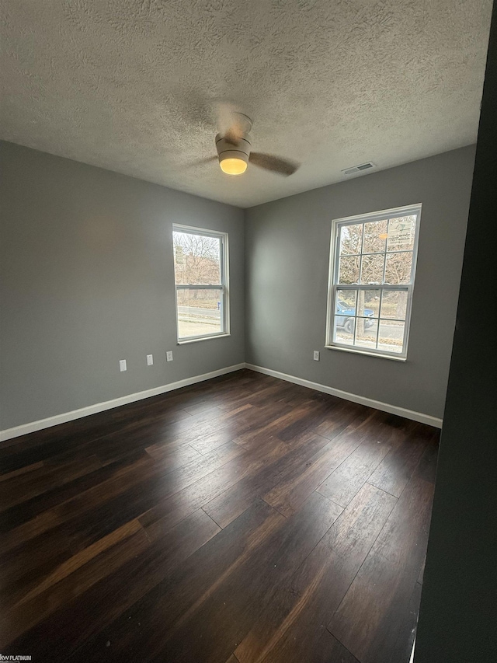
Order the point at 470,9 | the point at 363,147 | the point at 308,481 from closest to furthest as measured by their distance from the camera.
the point at 470,9 < the point at 308,481 < the point at 363,147

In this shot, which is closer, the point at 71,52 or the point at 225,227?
the point at 71,52

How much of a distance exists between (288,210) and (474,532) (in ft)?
11.9

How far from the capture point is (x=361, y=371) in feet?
10.2

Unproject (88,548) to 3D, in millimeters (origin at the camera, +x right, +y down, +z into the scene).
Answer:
(-860, 1162, 1396)

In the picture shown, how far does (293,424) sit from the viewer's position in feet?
8.72

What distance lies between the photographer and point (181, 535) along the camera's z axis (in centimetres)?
147

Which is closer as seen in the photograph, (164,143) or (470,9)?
(470,9)

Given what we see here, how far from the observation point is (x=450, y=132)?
6.64 feet

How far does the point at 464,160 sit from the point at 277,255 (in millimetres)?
2133

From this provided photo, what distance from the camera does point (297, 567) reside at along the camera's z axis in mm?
1305

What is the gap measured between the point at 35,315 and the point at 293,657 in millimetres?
2961

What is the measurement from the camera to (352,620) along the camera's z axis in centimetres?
110

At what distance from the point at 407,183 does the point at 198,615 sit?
353 centimetres

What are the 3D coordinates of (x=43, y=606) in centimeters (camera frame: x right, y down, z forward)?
(-89, 120, 114)

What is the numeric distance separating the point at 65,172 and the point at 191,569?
10.8ft

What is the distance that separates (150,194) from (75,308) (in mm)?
1554

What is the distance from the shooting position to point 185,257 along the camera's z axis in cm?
356

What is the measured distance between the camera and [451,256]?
2.39m

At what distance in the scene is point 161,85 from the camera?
1559 millimetres

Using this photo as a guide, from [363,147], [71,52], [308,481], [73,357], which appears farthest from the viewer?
[73,357]

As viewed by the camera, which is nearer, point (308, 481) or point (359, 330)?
point (308, 481)

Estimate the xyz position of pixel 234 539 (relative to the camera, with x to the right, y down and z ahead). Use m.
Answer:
(-0.08, 1.16, 1.45)
